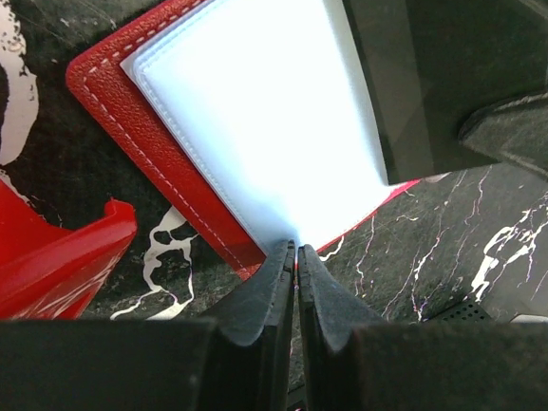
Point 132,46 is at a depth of 0.09 m.
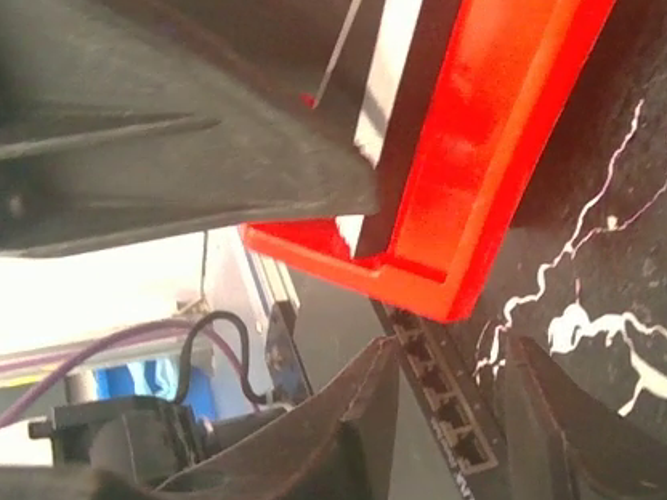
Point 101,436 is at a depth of 0.39 m.
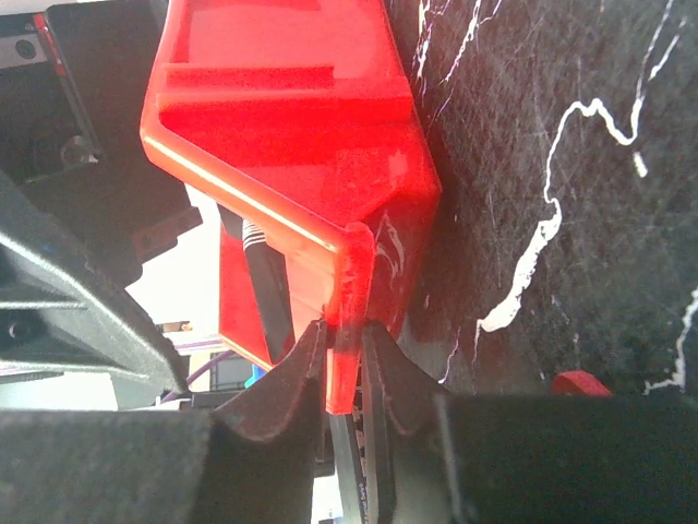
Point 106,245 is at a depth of 0.18 m.
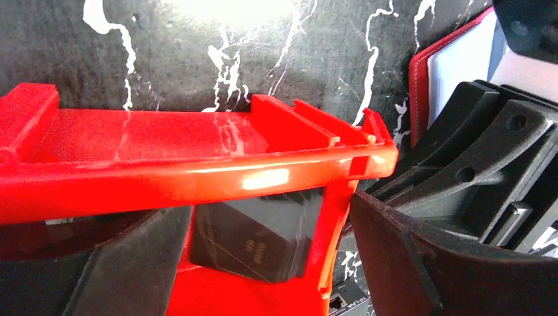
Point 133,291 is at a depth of 0.09 m.
